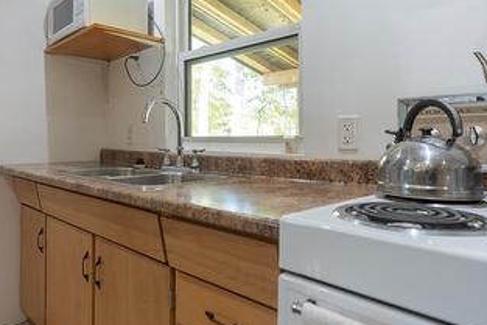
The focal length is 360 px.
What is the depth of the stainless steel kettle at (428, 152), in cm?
85.8
